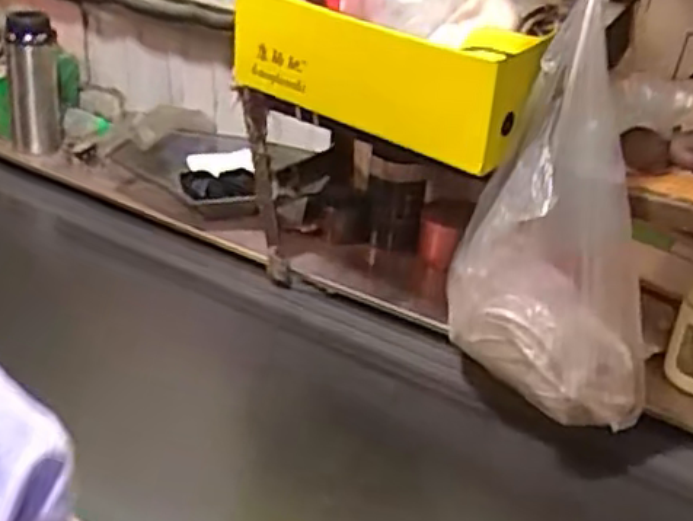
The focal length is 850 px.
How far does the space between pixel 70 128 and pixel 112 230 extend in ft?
0.996

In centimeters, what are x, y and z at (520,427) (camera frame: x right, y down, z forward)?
(18.8, 17.9, 92.4)

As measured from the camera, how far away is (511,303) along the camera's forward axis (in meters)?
0.812

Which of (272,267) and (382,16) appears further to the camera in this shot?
(272,267)

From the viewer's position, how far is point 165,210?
1.263m

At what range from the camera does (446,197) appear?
1208 millimetres

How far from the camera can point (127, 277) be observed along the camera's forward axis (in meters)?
1.116

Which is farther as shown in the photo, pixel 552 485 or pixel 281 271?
pixel 281 271

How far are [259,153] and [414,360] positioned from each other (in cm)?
31.9

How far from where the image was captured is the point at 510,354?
83.7 cm

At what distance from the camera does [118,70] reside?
148.2 centimetres

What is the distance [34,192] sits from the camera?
1328 millimetres

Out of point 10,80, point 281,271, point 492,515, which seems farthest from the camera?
point 10,80

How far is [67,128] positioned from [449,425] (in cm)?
89.2

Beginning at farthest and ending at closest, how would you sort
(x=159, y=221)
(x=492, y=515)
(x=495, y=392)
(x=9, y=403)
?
(x=159, y=221) → (x=495, y=392) → (x=492, y=515) → (x=9, y=403)

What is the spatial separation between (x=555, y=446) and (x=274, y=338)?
348 mm

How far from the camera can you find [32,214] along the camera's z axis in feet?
4.180

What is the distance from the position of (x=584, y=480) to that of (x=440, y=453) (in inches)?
5.81

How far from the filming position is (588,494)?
865mm

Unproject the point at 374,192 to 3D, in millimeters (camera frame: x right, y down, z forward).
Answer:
(42, -100, 1249)

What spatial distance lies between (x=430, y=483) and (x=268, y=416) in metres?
0.198

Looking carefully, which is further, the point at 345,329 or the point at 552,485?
the point at 345,329

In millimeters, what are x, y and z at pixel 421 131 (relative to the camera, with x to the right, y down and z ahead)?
(79, -136, 887)
